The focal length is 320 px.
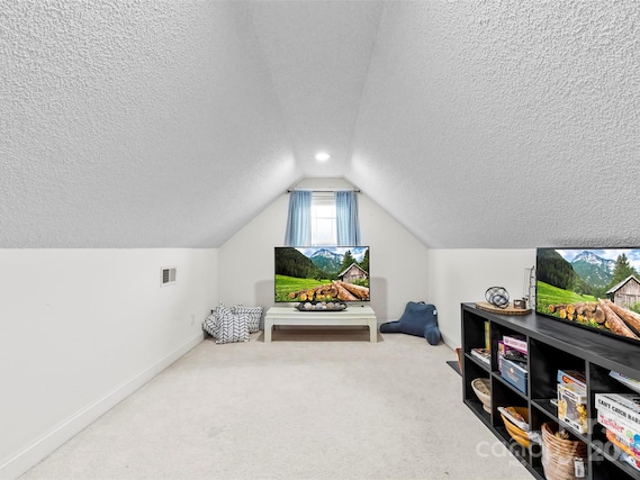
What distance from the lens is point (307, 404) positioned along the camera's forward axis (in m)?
2.33

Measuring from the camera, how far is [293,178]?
440cm

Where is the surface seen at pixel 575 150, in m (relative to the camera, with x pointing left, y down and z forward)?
(-0.95, -0.34, 1.23)

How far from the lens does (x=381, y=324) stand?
457 centimetres

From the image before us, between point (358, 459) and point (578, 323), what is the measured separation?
1365mm

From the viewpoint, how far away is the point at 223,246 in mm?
4709

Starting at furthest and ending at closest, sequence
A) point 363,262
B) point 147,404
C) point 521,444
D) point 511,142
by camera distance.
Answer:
point 363,262 → point 147,404 → point 521,444 → point 511,142

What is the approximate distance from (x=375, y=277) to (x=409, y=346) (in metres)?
1.21

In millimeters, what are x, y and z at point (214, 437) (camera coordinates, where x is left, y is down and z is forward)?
(626, 1171, 1907)

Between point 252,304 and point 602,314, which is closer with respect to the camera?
point 602,314

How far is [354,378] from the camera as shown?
2796 mm

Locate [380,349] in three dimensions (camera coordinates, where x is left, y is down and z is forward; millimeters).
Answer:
(-681, 1225, 3652)

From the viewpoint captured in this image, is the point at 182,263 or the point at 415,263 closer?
the point at 182,263

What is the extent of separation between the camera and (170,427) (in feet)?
6.60

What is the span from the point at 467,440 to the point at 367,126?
2.18 metres

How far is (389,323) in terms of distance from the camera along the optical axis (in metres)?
4.44

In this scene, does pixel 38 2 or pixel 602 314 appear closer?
pixel 38 2

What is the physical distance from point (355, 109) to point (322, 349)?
8.36ft

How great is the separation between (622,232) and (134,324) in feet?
10.4

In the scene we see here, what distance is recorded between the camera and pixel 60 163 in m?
1.30

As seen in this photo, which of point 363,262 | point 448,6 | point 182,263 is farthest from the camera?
point 363,262

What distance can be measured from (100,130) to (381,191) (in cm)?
282

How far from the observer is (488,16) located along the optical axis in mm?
1018
